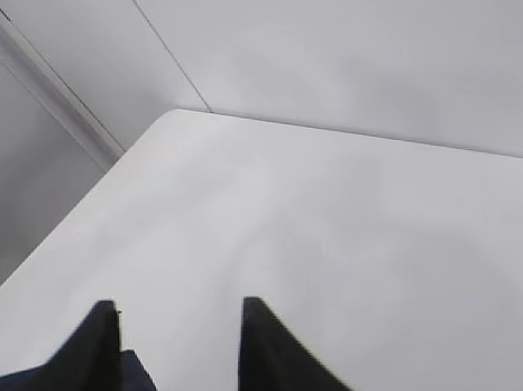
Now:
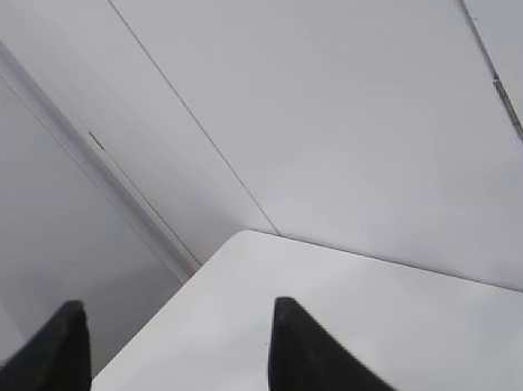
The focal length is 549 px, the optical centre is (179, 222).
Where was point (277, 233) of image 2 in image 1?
[209, 110]
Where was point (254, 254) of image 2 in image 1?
[183, 135]
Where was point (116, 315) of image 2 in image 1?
[39, 214]
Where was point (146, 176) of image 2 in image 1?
[61, 52]
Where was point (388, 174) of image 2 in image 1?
[339, 14]
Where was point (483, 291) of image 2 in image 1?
[437, 157]
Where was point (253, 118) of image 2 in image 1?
out of view
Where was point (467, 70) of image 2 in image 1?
out of view
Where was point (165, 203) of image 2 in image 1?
[86, 85]
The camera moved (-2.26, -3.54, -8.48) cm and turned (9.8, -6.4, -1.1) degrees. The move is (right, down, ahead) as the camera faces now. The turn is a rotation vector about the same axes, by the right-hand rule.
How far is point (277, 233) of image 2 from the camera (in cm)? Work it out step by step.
Same point in image 1: (209, 110)
Lens distortion: small
Corrected for the turn = (209, 110) rotated by (-9.8, 6.4, 1.1) degrees = (271, 206)
Shift in y = 206 - 233 = -27 px
Pixels from centre = 206 - 222 = -16 px
Depth = (focal length * move down - pixels from centre * move ahead) / shift = (549 * (-3.54) - (-16) * (-8.48)) / (-27) = (-1943.46 - 135.68) / (-27) = -2079.14 / (-27) = 77.0 cm
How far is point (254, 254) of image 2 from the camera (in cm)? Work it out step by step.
Same point in image 1: (183, 135)
Lens distortion: small
Corrected for the turn = (183, 135) rotated by (-9.8, 6.4, 1.1) degrees = (245, 230)
Shift in y = 230 - 254 = -24 px
Pixels from centre = 230 - 222 = 8 px
Depth = (focal length * move down - pixels from centre * move ahead) / shift = (549 * (-3.54) - 8 * (-8.48)) / (-24) = (-1943.46 - (-67.84)) / (-24) = -1875.62 / (-24) = 78.2 cm
